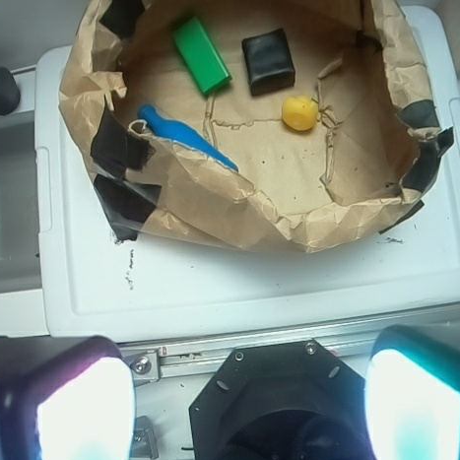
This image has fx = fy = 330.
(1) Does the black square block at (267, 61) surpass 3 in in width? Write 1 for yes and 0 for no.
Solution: 0
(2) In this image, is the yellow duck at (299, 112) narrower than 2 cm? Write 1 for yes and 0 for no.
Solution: 0
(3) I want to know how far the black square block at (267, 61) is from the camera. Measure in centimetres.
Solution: 28.3 cm
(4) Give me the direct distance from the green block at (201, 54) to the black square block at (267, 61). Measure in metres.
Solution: 0.059 m
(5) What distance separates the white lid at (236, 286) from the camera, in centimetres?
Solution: 28.8 cm
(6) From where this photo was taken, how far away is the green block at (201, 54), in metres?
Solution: 0.285 m
